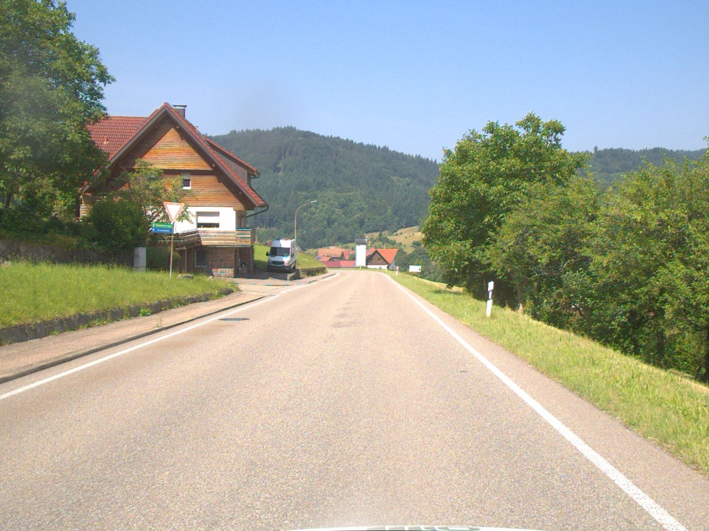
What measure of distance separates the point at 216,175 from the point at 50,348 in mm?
41097

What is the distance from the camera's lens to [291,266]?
61.5 m

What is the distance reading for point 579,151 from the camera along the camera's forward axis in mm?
33077

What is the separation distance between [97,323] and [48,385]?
7.36 m

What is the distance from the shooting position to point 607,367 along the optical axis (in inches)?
388

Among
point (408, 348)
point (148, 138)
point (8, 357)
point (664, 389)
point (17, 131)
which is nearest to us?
point (664, 389)

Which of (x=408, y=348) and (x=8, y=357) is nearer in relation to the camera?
(x=8, y=357)

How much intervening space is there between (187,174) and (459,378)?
45672 millimetres

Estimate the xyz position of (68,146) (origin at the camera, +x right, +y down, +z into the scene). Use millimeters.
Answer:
(-11789, -4677, 30054)

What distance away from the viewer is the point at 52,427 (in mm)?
6677

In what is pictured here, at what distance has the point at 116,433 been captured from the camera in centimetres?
635

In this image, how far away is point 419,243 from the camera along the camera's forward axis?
33.7 m

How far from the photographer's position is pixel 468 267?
36.5 m

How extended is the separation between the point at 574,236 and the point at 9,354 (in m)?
19.4

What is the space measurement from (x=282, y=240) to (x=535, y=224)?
39.2 meters

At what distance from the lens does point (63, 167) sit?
32750mm

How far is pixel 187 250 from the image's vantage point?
49223mm

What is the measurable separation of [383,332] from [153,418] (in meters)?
9.00

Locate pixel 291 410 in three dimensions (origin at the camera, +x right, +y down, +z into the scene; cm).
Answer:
(-64, 141, 733)

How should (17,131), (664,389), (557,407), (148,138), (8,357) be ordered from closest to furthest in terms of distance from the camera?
(557,407) < (664,389) < (8,357) < (17,131) < (148,138)

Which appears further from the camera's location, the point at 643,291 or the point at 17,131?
the point at 17,131

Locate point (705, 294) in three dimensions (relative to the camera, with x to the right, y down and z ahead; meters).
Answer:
(7.01, 0.56, 14.03)

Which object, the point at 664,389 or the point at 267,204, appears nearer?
the point at 664,389
